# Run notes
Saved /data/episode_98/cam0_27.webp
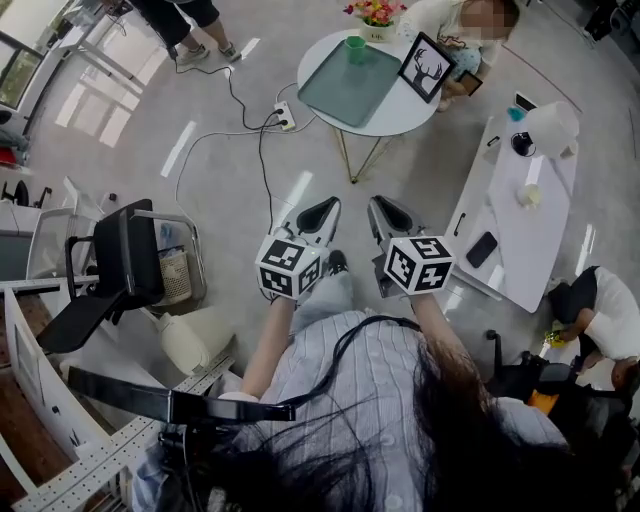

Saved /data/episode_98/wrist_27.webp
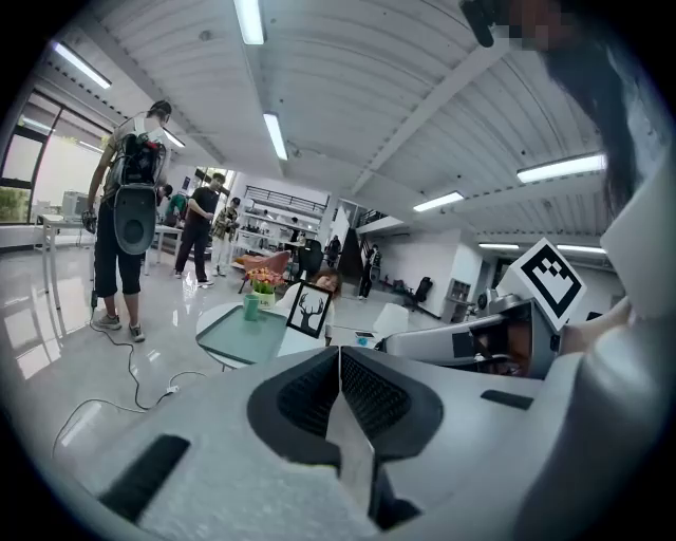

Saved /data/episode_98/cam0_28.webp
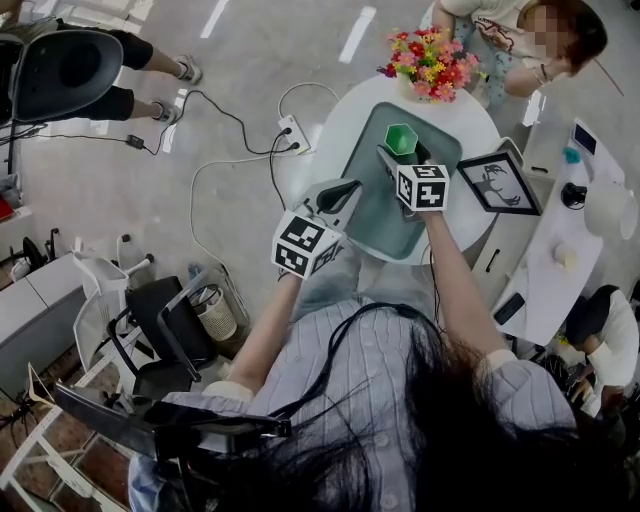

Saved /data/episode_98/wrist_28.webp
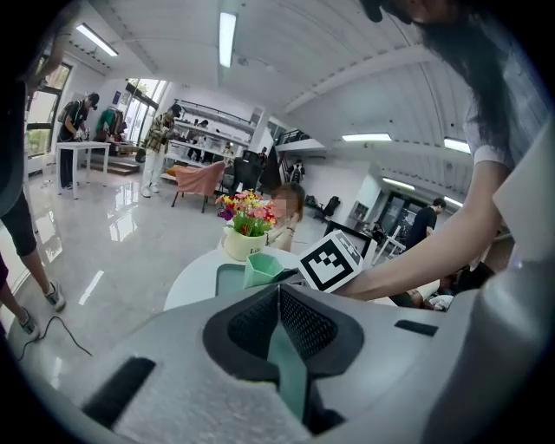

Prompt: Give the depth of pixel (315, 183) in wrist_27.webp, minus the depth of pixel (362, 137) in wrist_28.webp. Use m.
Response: 1.7 m

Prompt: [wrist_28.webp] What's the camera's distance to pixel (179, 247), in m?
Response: 1.1 m

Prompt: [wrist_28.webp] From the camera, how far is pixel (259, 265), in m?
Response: 0.3 m

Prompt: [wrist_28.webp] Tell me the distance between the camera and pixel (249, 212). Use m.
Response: 0.3 m

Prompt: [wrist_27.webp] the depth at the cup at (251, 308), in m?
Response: 0.6 m

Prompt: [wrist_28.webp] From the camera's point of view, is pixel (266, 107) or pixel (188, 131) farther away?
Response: pixel (266, 107)

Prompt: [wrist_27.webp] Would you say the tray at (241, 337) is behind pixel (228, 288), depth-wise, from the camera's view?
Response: nope

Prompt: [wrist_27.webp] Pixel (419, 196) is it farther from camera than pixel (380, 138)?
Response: yep

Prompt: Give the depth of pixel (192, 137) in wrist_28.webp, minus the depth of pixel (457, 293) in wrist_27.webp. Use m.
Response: -1.6 m

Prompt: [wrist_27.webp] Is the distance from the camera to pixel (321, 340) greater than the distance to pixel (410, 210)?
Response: nope

